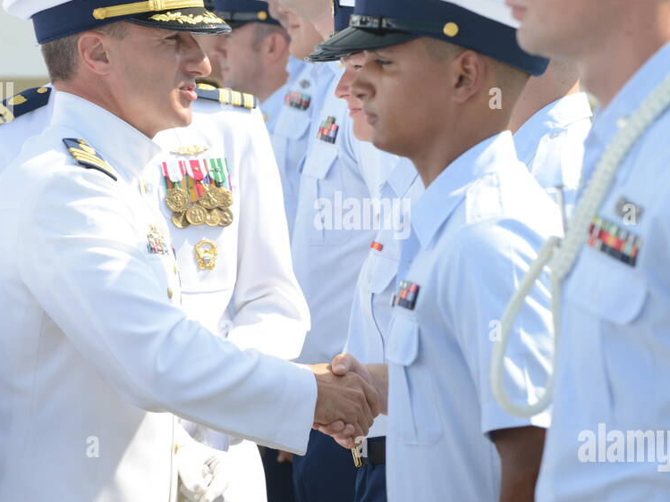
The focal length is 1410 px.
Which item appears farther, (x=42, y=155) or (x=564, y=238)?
(x=42, y=155)

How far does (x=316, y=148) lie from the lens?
12.7 feet

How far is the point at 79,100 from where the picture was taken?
8.22 feet

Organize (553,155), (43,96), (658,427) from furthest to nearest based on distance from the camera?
1. (43,96)
2. (553,155)
3. (658,427)

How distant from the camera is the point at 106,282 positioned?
86.5 inches

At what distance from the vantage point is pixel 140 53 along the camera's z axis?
8.31 feet

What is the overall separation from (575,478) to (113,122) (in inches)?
50.8

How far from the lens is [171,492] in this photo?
7.79ft

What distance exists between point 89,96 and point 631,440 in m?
1.42

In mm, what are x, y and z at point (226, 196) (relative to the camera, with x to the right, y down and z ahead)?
(-230, -115, 2998)

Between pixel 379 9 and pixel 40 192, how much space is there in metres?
0.61

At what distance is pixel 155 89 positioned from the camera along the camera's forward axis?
8.33 ft

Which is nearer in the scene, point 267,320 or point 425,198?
point 425,198

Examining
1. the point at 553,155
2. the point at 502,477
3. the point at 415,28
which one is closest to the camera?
the point at 502,477

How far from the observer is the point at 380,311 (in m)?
2.62

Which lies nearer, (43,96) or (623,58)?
(623,58)

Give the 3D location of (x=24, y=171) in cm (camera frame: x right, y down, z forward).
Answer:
(-50, -13, 230)

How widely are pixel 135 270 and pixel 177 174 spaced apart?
2.53 feet

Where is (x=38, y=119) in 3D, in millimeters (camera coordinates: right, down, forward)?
(-707, -315, 3373)

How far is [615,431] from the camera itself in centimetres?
142

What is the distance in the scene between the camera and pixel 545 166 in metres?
2.79

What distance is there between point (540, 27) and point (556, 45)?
0.09ft

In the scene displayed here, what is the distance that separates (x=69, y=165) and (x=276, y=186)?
90 cm
